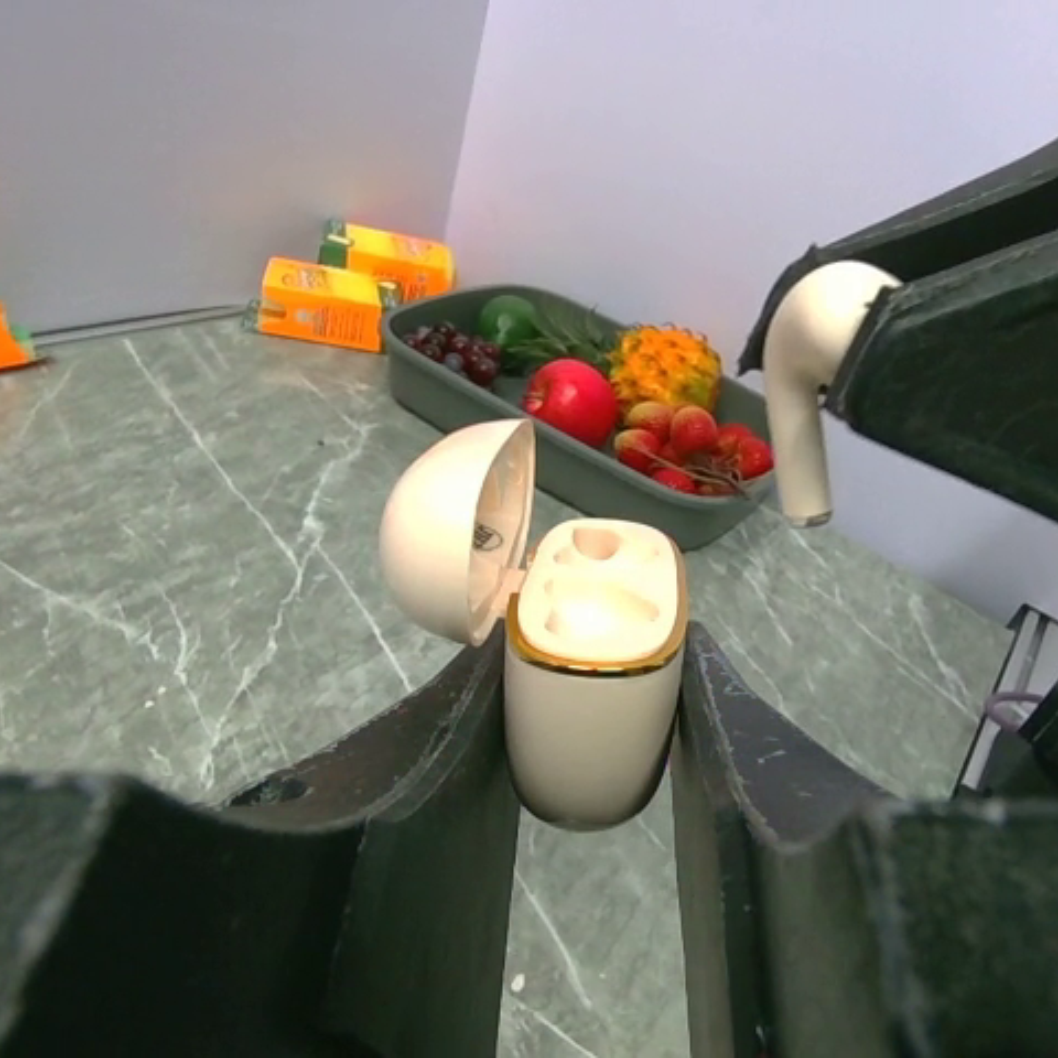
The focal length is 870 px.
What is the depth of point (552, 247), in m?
0.90
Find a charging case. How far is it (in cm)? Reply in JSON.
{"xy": [594, 607], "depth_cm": 11.3}
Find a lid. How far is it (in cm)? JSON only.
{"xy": [457, 512], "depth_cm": 10.1}
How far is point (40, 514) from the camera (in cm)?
50.5
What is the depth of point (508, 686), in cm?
11.1
